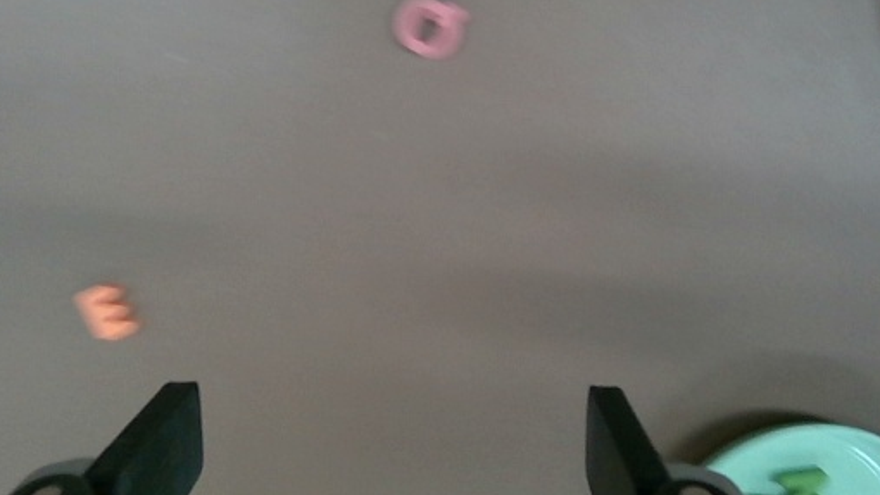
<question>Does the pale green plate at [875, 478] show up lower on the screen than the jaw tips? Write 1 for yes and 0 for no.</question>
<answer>1.</answer>
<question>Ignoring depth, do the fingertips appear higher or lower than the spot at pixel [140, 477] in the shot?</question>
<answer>In the shot, the fingertips appear higher than the spot at pixel [140, 477].</answer>
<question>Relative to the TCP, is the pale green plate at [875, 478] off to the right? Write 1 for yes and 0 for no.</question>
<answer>1</answer>
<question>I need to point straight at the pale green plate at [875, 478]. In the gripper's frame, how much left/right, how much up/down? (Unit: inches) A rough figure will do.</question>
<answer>It's 12 in to the right and 7 in down.</answer>
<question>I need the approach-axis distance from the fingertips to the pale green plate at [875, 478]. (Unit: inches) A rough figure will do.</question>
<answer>11 in in the pointing direction.</answer>
